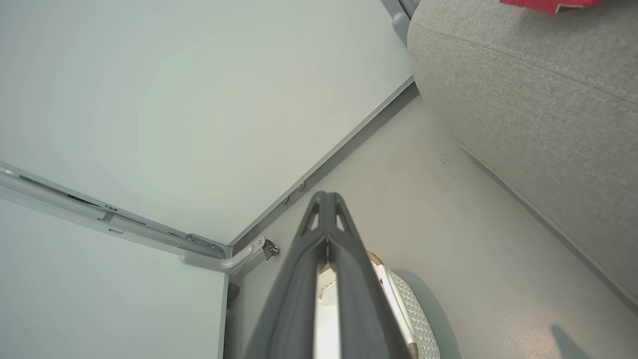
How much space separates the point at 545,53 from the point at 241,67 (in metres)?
0.576

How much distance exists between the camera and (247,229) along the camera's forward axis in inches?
37.48

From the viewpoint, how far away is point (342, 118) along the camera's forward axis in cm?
72.9

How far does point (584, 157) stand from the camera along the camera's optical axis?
0.169m

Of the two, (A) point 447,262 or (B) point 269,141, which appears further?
(B) point 269,141

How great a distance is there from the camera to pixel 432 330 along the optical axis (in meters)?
0.428

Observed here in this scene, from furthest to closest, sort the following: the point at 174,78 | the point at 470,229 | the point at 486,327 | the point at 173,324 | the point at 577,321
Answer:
the point at 173,324, the point at 174,78, the point at 470,229, the point at 486,327, the point at 577,321

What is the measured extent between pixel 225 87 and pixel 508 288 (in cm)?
71.5

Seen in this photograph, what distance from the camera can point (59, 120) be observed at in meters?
0.572

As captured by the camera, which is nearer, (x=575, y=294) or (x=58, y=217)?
(x=575, y=294)

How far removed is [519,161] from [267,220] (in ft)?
2.943

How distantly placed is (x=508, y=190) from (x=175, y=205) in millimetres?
912

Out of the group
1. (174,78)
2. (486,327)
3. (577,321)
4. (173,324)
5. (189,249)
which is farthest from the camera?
(189,249)

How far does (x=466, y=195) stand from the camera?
500mm

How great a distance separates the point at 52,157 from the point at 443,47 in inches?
36.52

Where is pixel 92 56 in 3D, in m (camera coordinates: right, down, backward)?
(-0.491, -0.266, -0.511)

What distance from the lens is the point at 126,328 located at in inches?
22.72

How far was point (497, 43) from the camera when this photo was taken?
0.219m

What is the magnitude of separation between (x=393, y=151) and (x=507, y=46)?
0.498 meters

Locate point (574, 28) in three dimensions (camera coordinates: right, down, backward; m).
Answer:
(0.181, -0.106, -0.162)

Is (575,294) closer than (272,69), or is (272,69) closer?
(575,294)

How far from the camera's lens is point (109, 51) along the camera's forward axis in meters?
0.513

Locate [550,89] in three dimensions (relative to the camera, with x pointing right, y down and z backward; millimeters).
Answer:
(176, -68, -179)
